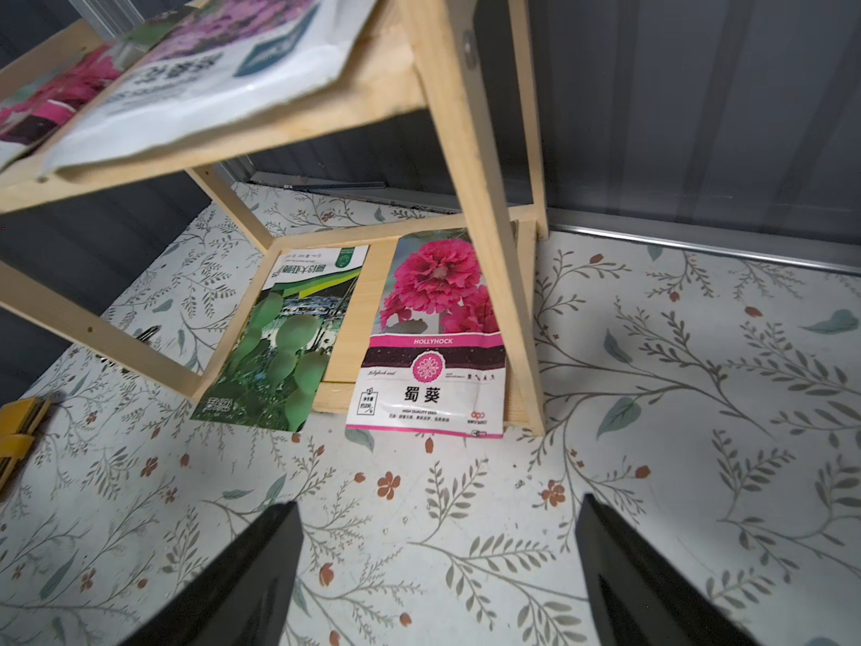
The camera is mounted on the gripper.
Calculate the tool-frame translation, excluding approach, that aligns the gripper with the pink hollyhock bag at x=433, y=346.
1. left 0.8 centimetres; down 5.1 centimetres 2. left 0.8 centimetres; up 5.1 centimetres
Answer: 1. left 0.8 centimetres; down 5.1 centimetres
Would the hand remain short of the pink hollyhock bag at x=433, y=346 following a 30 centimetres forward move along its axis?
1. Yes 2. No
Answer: 2. No
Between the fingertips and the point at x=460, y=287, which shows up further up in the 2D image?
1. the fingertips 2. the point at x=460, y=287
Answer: 2. the point at x=460, y=287
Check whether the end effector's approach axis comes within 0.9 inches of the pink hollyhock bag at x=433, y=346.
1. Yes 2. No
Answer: 2. No
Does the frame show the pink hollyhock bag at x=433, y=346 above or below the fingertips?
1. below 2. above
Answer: 2. above
